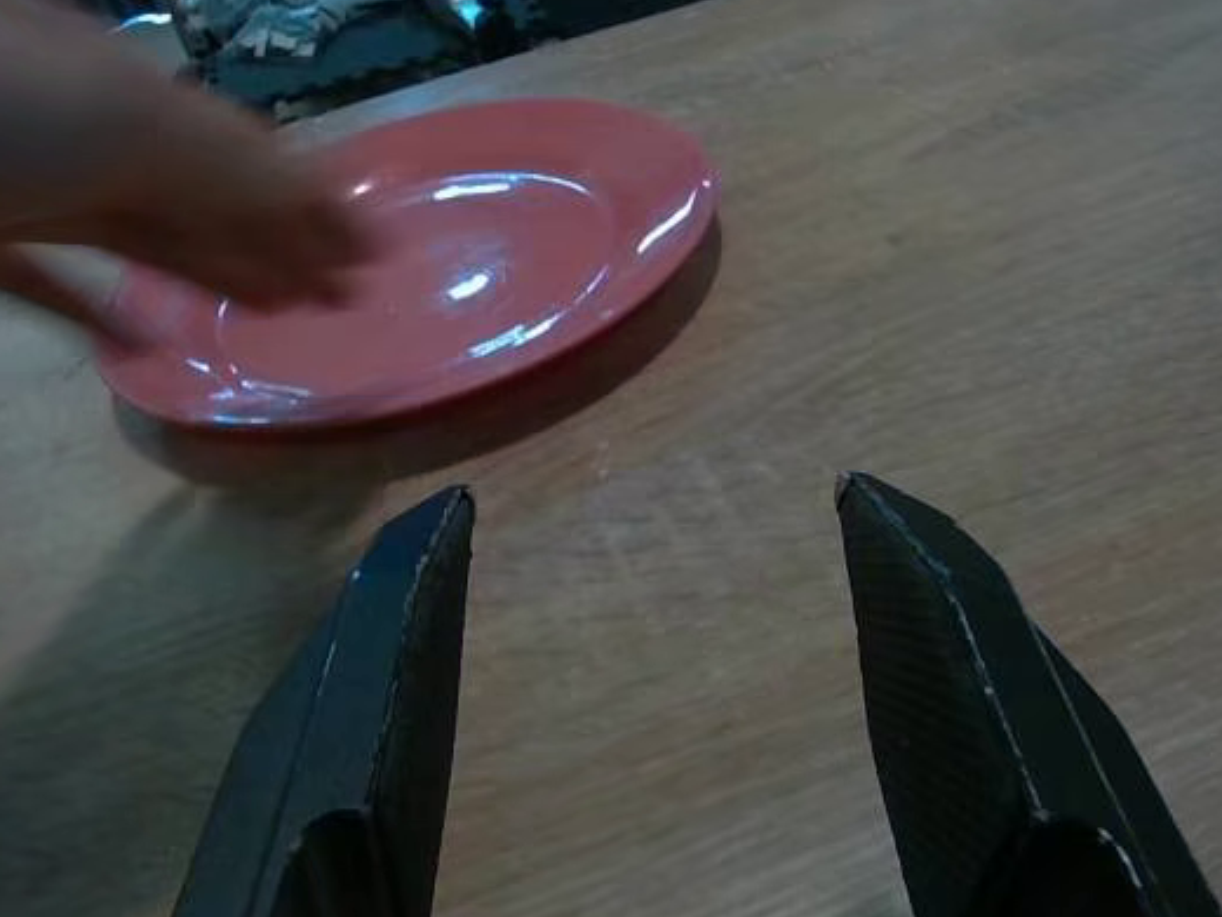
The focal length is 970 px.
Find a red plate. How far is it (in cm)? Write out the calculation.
Location: (504, 290)
Edges: (101, 369), (711, 165)
Size in pixels = sqrt((711 - 101)^2 + (369 - 165)^2) = 643 px
Actual size ≈ 20.7 cm
Distance from the camera = focal length * actual size / size in pixels = 970 * 20.7 / 643 = 31.2 cm
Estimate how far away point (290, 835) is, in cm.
6.3
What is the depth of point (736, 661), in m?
0.187
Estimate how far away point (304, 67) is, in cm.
145.3
